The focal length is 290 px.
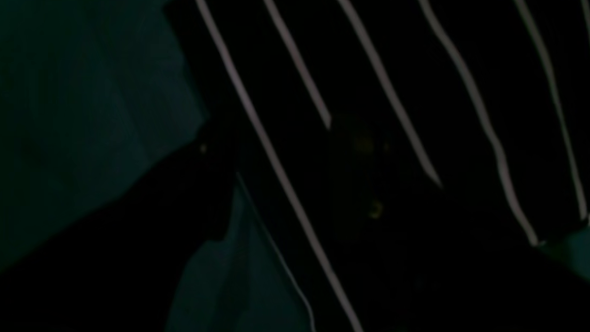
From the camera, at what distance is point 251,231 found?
0.494 feet

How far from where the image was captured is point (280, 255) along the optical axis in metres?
0.150

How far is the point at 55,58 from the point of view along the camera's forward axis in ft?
0.507

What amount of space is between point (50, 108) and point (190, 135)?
3.20 inches

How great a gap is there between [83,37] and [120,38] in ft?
0.070

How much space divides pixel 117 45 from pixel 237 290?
0.473ft

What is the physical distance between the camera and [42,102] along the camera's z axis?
6.14 inches

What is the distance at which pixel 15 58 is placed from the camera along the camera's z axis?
156mm

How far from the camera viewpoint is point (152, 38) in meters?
0.150

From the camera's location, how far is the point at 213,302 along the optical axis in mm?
154

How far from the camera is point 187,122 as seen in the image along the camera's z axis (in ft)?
0.494

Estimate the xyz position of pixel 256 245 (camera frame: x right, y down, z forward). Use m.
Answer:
(-0.020, 0.041, 0.151)

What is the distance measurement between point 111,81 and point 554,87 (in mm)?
223

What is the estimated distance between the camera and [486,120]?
0.141 metres

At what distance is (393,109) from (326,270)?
0.087 metres

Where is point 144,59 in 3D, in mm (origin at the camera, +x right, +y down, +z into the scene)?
(-79, -56, 151)

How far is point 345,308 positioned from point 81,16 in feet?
0.682

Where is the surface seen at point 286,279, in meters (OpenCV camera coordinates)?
(-0.004, 0.059, 0.150)
